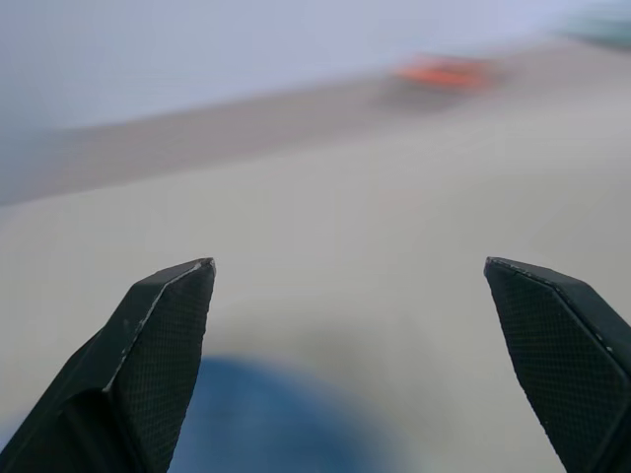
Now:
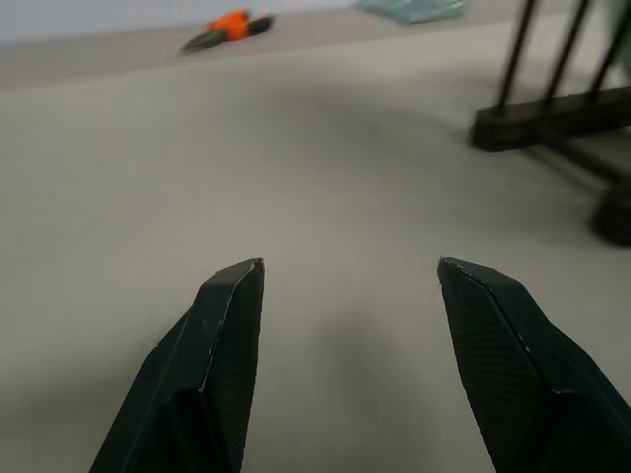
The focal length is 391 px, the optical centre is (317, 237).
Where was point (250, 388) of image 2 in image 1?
on the gripper
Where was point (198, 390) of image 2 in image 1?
on the gripper
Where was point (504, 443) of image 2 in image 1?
on the gripper
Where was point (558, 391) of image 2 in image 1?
on the gripper
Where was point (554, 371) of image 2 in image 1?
on the gripper
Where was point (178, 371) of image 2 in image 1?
on the gripper
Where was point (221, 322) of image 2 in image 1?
on the gripper
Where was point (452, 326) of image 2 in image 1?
on the gripper
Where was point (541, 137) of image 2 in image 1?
out of view
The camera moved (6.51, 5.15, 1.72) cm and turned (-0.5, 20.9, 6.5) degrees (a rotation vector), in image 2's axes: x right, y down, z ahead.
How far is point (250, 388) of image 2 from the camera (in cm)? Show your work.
In image 1: it moves with the camera, so can't triangulate
Depth by eye ≈ 8.1 cm
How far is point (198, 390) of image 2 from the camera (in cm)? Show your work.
In image 1: it moves with the camera, so can't triangulate
Depth by eye ≈ 5.9 cm
